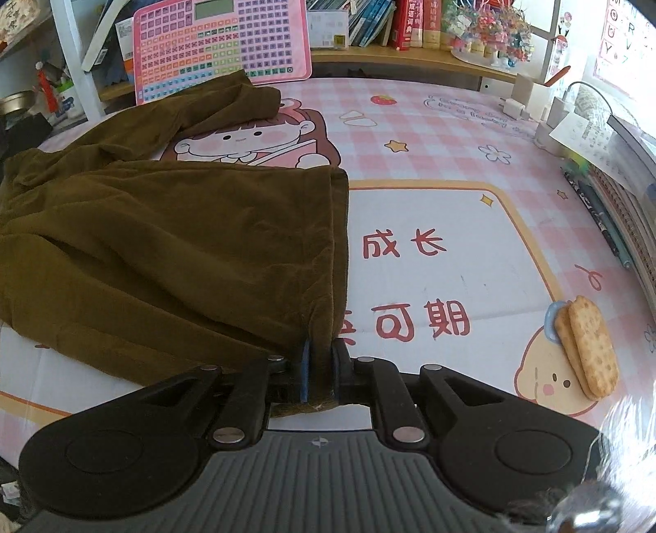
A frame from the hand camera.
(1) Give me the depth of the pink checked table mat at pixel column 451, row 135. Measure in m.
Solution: 0.318 m
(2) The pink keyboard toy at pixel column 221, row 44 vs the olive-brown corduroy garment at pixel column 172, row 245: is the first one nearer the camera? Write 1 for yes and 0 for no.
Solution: 0
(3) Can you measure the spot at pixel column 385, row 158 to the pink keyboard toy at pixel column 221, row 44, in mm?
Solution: 366 mm
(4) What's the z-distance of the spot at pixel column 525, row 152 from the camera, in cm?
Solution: 30.8 cm
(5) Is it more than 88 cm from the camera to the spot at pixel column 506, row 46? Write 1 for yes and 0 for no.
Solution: 0
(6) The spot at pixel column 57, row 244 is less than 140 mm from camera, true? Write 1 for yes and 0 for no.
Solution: 0
